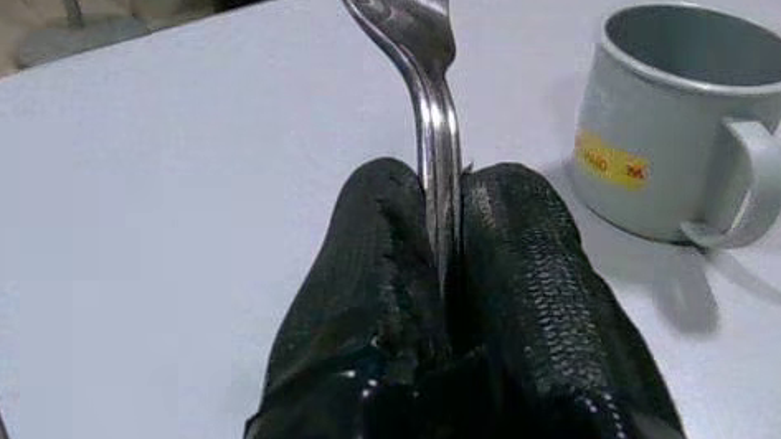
Estimate the camera-relative 3D coordinates of the mug. Units: inches. Axes: x right, y down, z forward.

(4.5, -0.3, 10.5)

